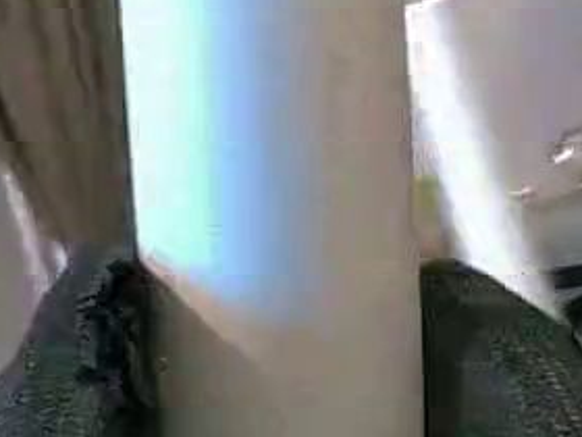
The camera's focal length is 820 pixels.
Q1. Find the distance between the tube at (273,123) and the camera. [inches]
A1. Somewhere near 3.4 inches.

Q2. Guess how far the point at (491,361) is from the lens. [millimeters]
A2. 85 millimeters or so.

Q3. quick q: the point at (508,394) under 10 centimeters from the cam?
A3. yes

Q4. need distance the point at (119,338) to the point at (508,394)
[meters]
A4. Straight line: 0.039 meters.

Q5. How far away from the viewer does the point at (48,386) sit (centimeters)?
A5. 7.6 centimeters or so.

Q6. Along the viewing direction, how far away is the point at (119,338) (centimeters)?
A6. 8.5 centimeters from the camera.

